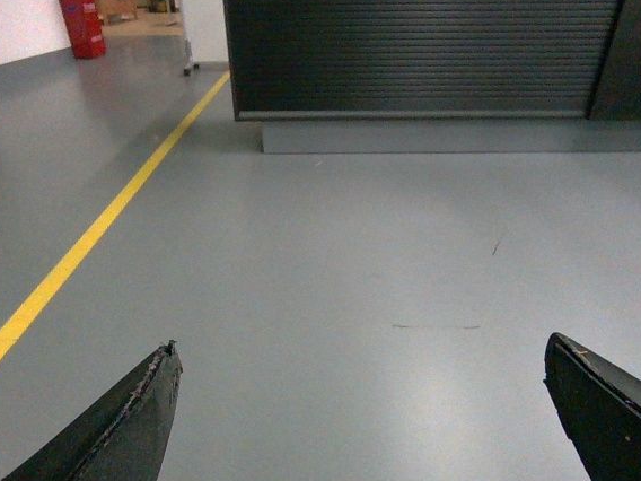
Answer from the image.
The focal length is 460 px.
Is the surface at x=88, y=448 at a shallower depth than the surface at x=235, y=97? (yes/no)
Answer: yes
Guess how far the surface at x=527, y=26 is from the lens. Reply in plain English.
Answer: The photo places the surface at x=527, y=26 at a depth of 5.2 ft.
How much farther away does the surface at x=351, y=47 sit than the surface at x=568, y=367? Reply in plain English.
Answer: Depth-wise, the surface at x=351, y=47 exceeds the surface at x=568, y=367 by 5.0 ft.
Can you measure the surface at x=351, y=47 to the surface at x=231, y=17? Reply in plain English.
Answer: The distance separating the surface at x=351, y=47 and the surface at x=231, y=17 is roughly 1.4 ft.
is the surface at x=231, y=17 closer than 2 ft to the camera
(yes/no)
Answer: no
